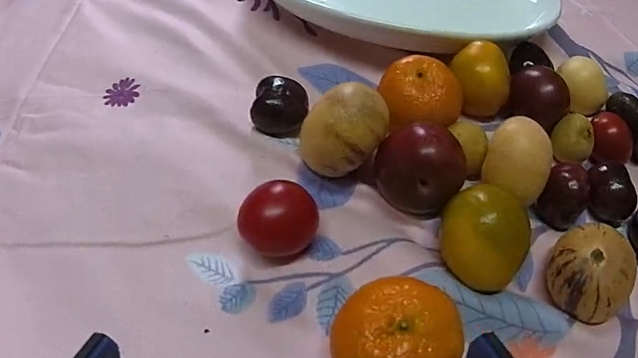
Q: Looking from the bottom of the picture upward, is the orange at column 397, row 342 seen earlier than the small red tomato at column 277, row 216?
(A) no
(B) yes
A: B
Q: If this image were projected onto a thin translucent screen, which side of the orange at column 397, row 342 would the small red tomato at column 277, row 216 seem to be on, right or left, to someone standing beside the projector?
(A) right
(B) left
A: B
Q: Panning a tight window horizontally from the small red tomato at column 277, row 216 toward the orange at column 397, row 342: is that a pan to the right or left?
(A) right
(B) left
A: A
